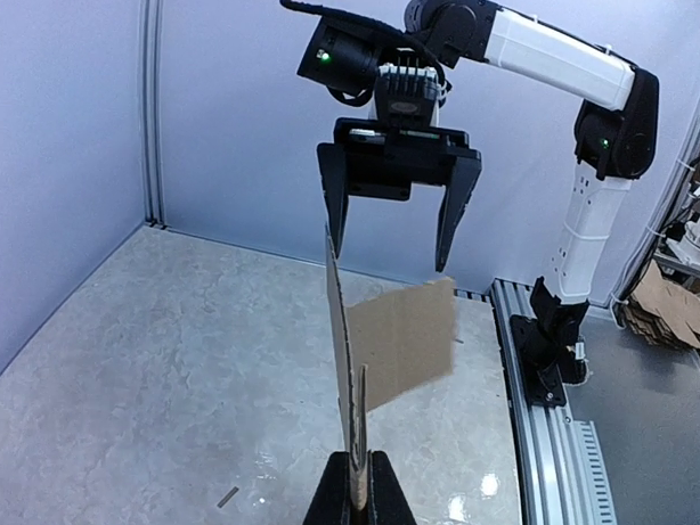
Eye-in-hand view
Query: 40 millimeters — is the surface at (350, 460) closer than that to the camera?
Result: no
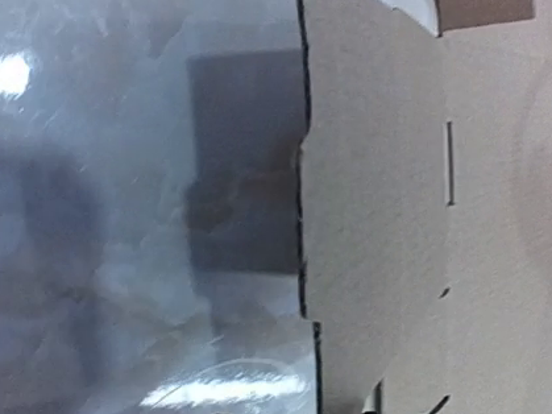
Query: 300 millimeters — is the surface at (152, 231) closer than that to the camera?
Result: yes
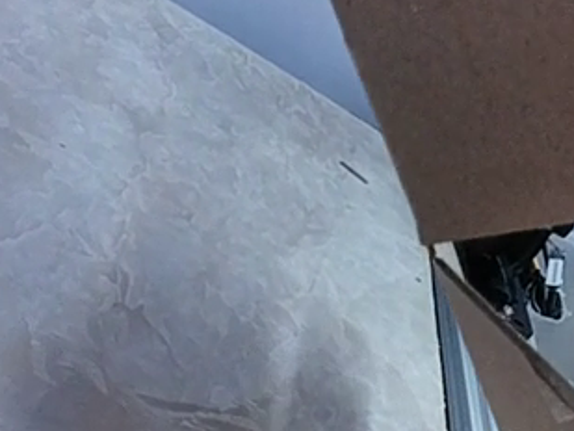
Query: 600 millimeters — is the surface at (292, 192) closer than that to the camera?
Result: yes
